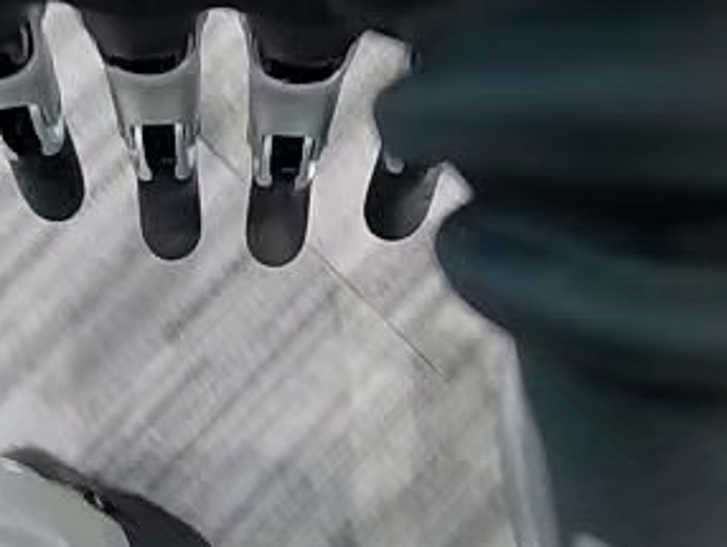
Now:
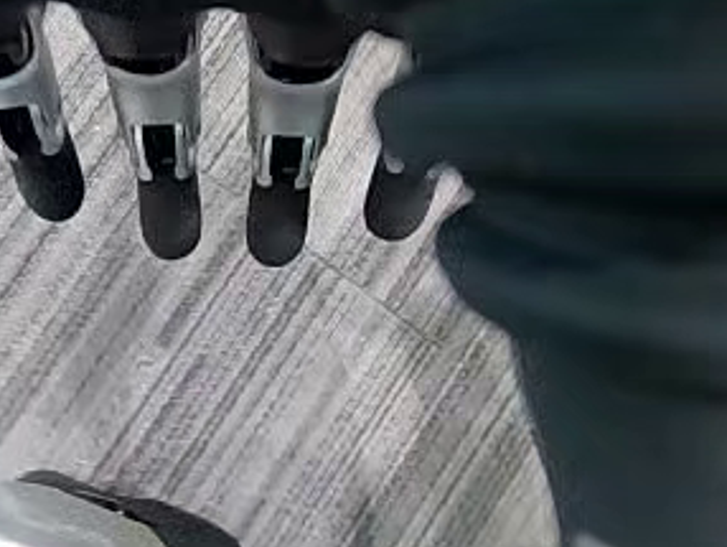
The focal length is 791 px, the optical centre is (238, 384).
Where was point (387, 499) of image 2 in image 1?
[370, 528]
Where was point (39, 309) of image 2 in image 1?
[51, 286]
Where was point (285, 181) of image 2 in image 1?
on the gripper
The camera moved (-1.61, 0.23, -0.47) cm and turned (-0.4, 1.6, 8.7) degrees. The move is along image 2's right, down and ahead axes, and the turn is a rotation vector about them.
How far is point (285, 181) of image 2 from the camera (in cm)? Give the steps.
Match in image 1: it moves with the camera, so can't triangulate
Estimated depth ~ 14.5 cm
